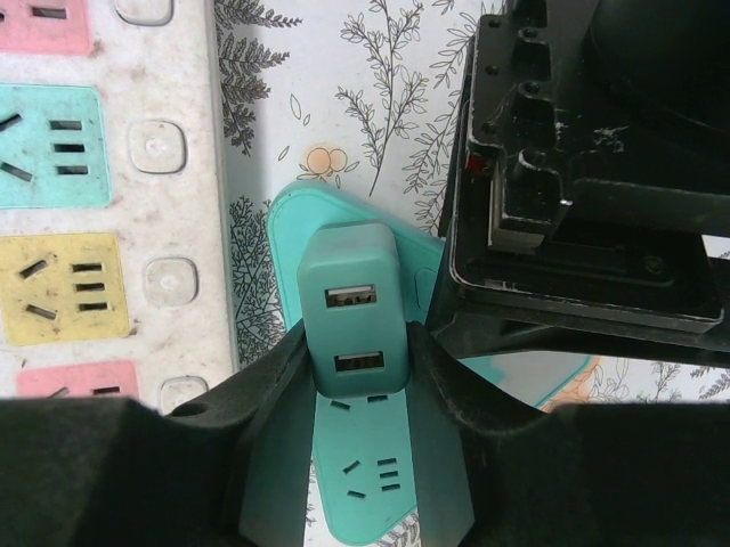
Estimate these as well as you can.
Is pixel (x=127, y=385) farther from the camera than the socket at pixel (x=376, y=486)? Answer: No
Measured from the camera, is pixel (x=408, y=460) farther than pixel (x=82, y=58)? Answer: No
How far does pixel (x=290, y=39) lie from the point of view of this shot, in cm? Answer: 17
